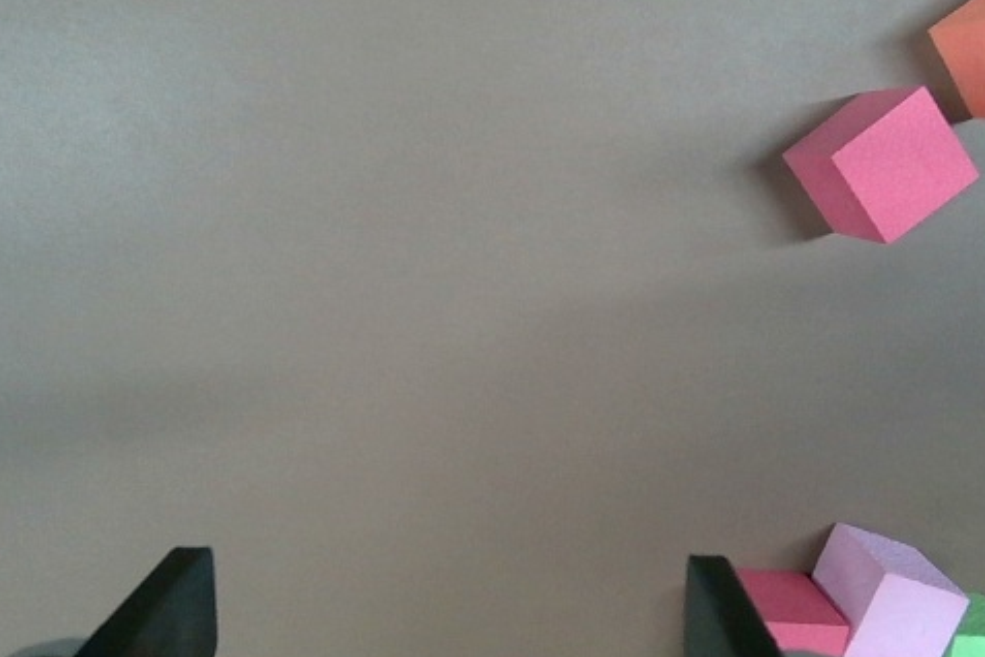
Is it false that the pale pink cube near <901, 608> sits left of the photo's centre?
Yes

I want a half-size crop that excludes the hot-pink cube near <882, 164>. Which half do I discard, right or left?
Right

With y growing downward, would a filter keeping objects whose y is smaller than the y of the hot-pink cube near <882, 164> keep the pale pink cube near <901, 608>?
No

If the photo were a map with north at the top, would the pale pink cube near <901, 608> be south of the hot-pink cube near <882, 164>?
Yes

